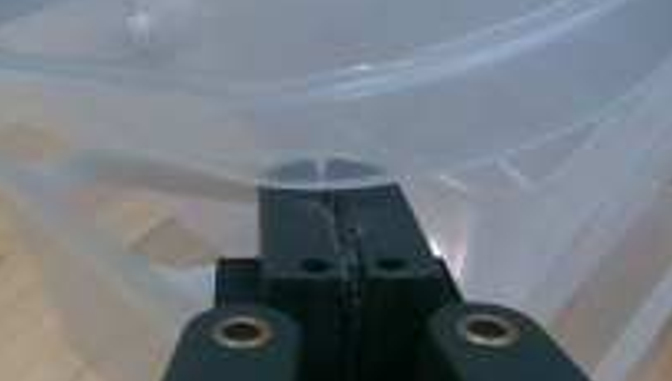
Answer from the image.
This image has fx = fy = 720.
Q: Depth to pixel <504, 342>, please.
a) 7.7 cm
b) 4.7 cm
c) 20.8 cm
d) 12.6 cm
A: a
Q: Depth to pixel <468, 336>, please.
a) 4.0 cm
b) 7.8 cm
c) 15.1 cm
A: b
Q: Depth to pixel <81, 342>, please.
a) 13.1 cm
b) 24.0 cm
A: b
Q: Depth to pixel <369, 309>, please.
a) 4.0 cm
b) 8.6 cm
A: b
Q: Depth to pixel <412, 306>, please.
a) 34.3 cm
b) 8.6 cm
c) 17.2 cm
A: b
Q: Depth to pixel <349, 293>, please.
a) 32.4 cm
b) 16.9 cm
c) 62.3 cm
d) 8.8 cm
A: d
